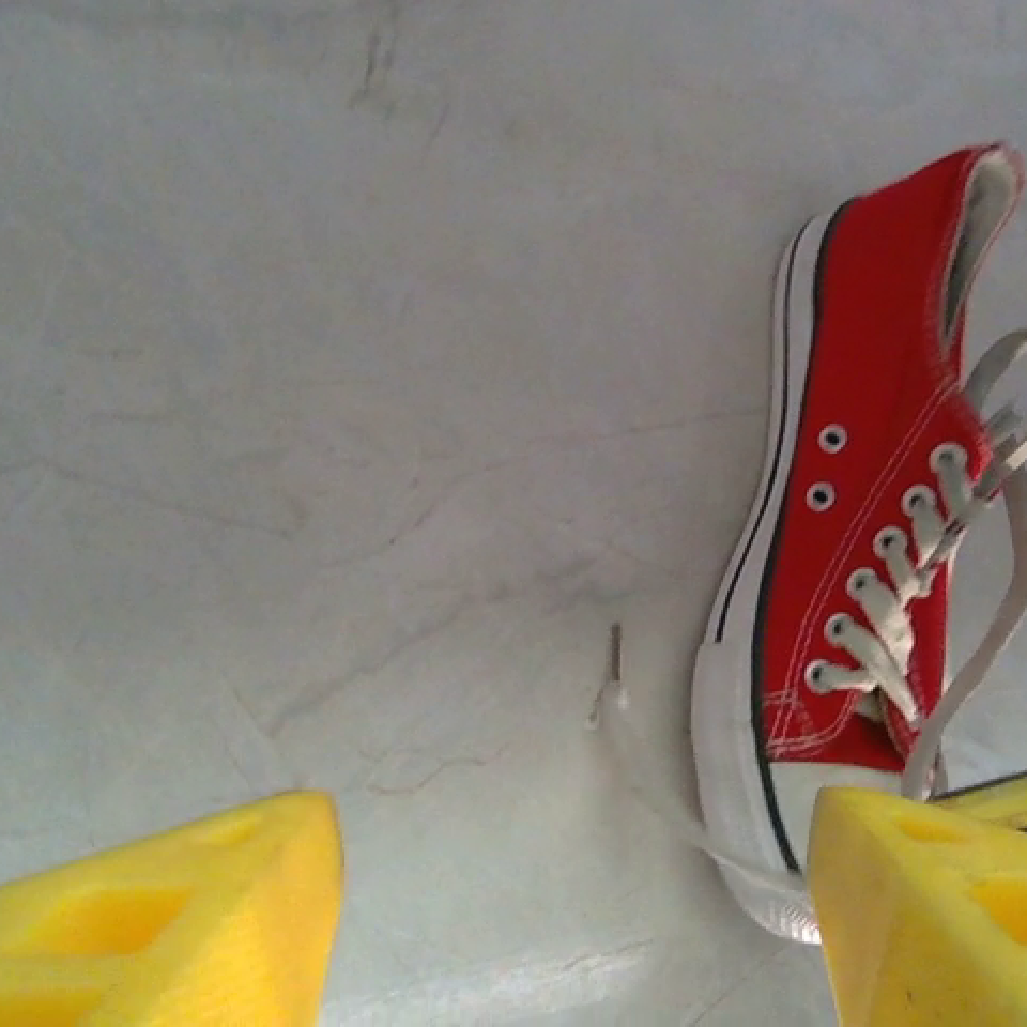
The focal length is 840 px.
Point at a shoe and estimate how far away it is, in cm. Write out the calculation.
Pixel: (820, 672)
Endpoints: (802, 940), (967, 151)
Size in the image = sqrt((967 - 802)^2 + (940 - 151)^2) = 806 px
Physical size: about 24.6 cm
Depth = focal length * physical size / size in the image = 840 * 24.6 / 806 = 25.6 cm
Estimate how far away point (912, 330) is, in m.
0.258
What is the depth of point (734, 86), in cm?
31.3
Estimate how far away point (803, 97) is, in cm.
32.8
